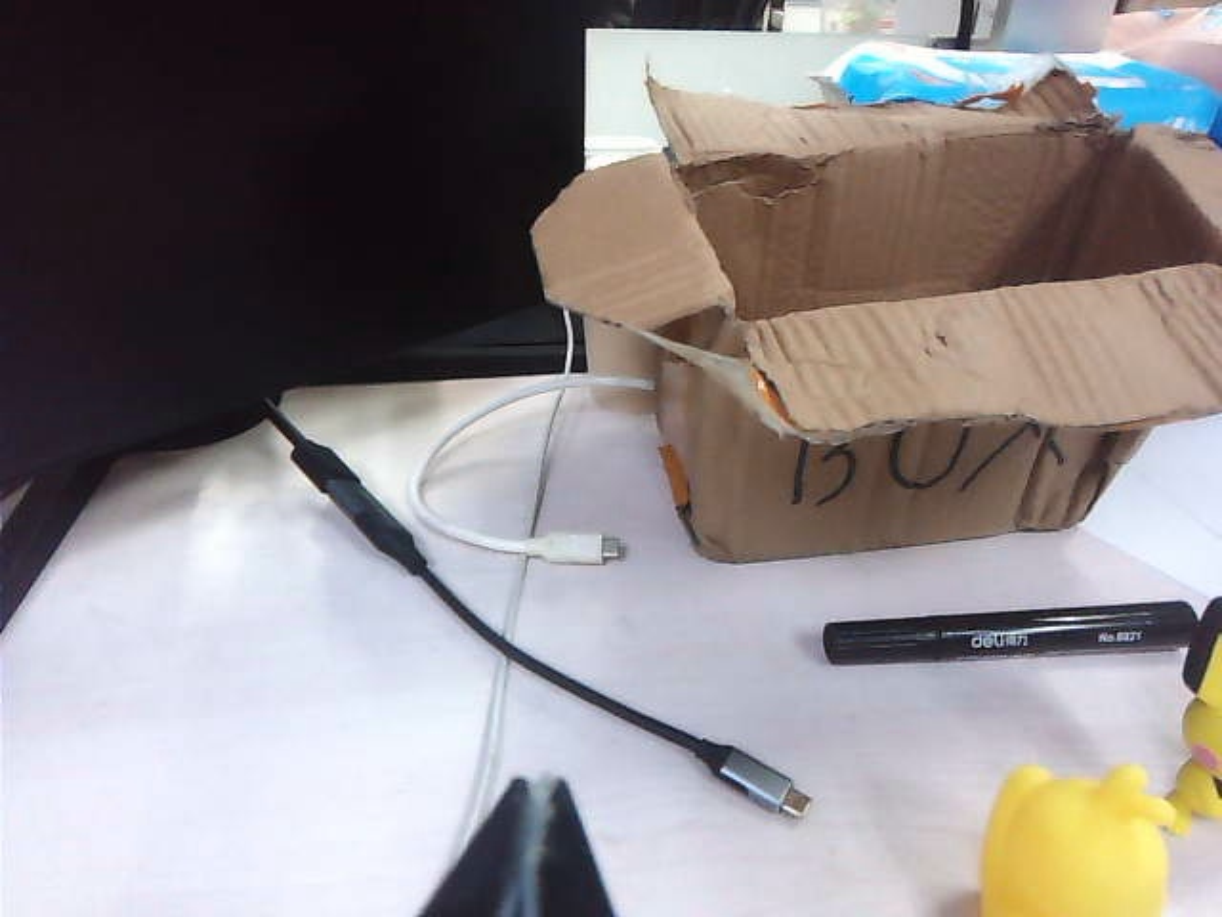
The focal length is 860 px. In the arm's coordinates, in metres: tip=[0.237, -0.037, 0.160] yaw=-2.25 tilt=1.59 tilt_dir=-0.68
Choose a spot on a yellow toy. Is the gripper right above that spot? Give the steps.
Yellow toy: pixel (1075, 849)
Where the gripper would land: below the picture
Gap right in the picture ≈ 0.120 m
Gap up in the picture ≈ 0.075 m
Picture right, in the arm's axes = (cos(yaw), sin(yaw)) = (cos(-2.25), sin(-2.25)) = (-0.628, -0.778)
Picture up, in the arm's axes = (-sin(yaw), cos(yaw)) = (0.778, -0.628)
Move = gap right × picture right + gap up × picture up = 0.120 × (-0.628, -0.778) + 0.075 × (0.778, -0.628) = (-0.017, -0.140) m
New position = tip + move = (0.237, -0.037) + (-0.017, -0.140) = (0.220, -0.177) m
Distance to move = √((-0.017)² + (-0.140)²) = 0.141 m
Lined up (within 0.02 m)? 0.141 ≥ 0.02, so no
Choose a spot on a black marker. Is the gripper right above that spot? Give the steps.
Black marker: pixel (1152, 625)
Where the gripper would land: below the picture
Gap right in the picture ≈ 0.205 m
Gap up in the picture ≈ 0.190 m
Picture right, in the arm's axes = (cos(yaw), sin(yaw)) = (cos(-2.25), sin(-2.25)) = (-0.628, -0.778)
Picture up, in the arm's axes = (-sin(yaw), cos(yaw)) = (0.778, -0.628)
Move = gap right × picture right + gap up × picture up = 0.205 × (-0.628, -0.778) + 0.190 × (0.778, -0.628) = (0.019, -0.279) m
New position = tip + move = (0.237, -0.037) + (0.019, -0.279) = (0.256, -0.316) m
Distance to move = √(0.019² + (-0.279)²) = 0.280 m
Lined up (within 0.02 m)? 0.280 ≥ 0.02, so no
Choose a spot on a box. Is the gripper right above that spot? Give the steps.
Box: pixel (927, 316)
Where the gripper would land: below the picture
Gap right in the picture ≈ 0.101 m
Gap up in the picture ≈ 0.195 m
Picture right, in the arm's axes = (cos(yaw), sin(yaw)) = (cos(-2.25), sin(-2.25)) = (-0.628, -0.778)
Picture up, in the arm's axes = (-sin(yaw), cos(yaw)) = (0.778, -0.628)
Move = gap right × picture right + gap up × picture up = 0.101 × (-0.628, -0.778) + 0.195 × (0.778, -0.628) = (0.088, -0.201) m
New position = tip + move = (0.237, -0.037) + (0.088, -0.201) = (0.325, -0.238) m
Distance to move = √(0.088² + (-0.201)²) = 0.219 m
Lined up (within 0.02 m)? 0.219 ≥ 0.02, so no
